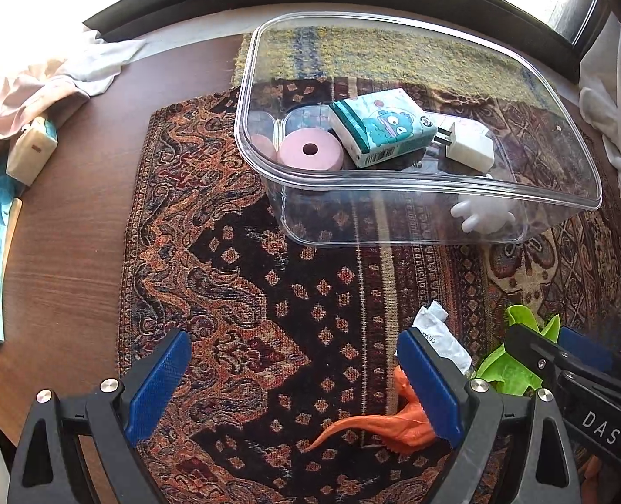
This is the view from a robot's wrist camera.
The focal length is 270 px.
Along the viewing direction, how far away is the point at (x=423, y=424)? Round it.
~14 cm
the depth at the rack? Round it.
There isn't a rack in this view.
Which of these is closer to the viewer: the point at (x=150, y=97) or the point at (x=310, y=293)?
the point at (x=310, y=293)
